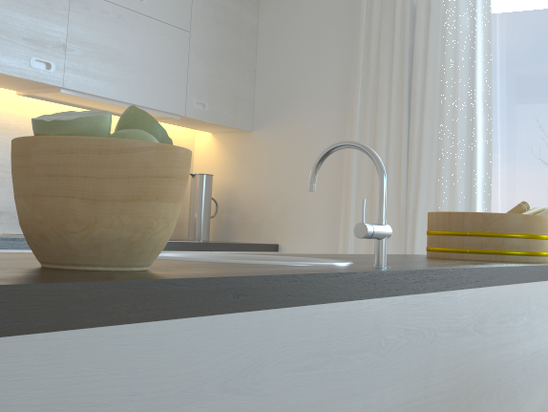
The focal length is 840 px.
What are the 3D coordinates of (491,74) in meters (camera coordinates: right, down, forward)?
(1.02, -0.62, 3.90)

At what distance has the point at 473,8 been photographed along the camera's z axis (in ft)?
12.9

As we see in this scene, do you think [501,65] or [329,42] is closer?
[501,65]

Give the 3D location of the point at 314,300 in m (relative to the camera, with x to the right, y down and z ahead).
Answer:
(0.05, 0.12, 1.10)

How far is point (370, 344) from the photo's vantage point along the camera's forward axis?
4.08 feet

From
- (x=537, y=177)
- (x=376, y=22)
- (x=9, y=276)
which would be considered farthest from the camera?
(x=376, y=22)

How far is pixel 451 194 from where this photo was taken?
3902 millimetres

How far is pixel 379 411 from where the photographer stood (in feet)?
4.17

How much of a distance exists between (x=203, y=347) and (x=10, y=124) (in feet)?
9.97

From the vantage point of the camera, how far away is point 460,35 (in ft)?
12.9

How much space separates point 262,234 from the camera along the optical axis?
4.55m

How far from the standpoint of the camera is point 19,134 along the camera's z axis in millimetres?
3745

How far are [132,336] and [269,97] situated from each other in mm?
3835

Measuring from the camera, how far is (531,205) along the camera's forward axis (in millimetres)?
3890

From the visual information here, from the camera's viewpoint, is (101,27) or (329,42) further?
(329,42)

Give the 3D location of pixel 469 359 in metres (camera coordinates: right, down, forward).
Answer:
(0.37, 0.29, 1.62)

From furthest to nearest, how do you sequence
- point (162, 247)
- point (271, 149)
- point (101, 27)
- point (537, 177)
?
point (271, 149)
point (537, 177)
point (101, 27)
point (162, 247)

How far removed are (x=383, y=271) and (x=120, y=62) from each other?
267 cm

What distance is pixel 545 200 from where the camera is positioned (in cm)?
386

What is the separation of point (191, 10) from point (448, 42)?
49.8 inches

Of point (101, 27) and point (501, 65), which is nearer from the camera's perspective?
point (101, 27)

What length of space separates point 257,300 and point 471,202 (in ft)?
9.95

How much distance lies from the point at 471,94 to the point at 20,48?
6.63ft
